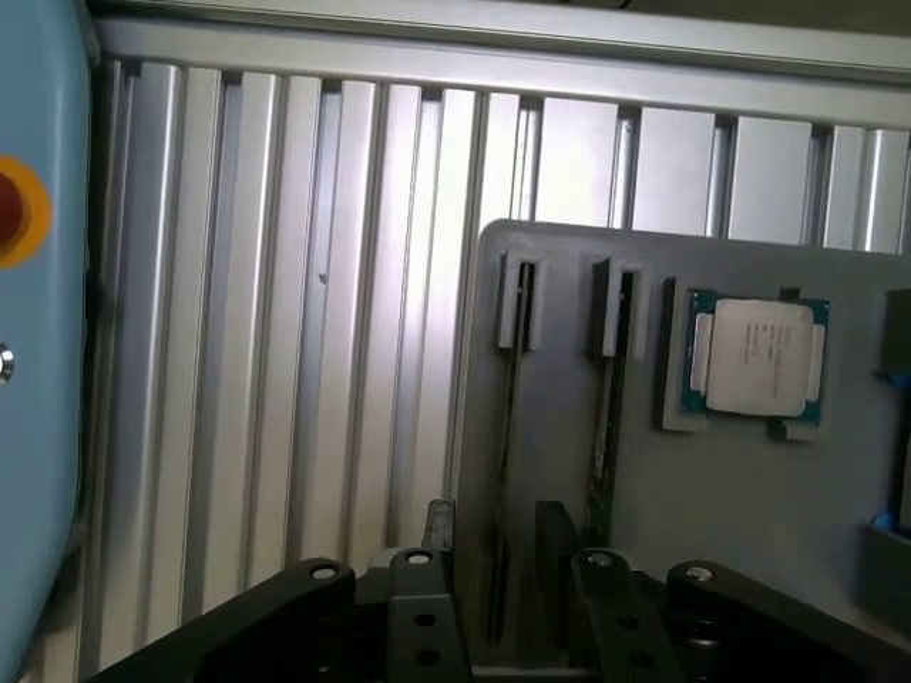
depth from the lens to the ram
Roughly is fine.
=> 22 centimetres
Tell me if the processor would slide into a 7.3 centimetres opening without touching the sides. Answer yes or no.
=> yes
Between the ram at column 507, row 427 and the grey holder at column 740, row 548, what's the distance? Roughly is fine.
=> 10 centimetres
